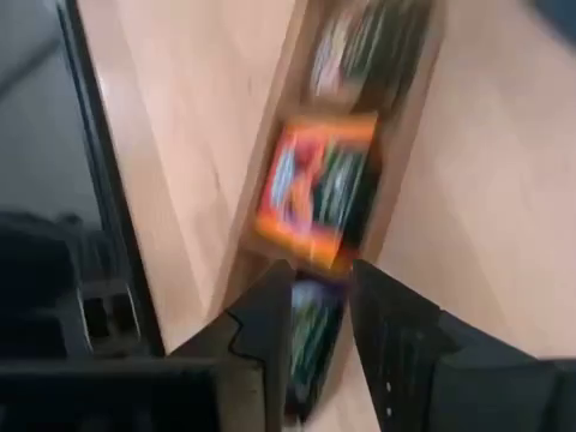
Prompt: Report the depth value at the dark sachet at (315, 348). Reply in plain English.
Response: 189 mm or so.

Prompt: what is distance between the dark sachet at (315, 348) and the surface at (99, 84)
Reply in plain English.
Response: It comes to 316 mm.

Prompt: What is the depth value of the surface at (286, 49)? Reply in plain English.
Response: Roughly 225 mm from the viewpoint.

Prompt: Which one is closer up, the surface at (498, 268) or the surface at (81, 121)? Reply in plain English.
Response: The surface at (498, 268) is closer.

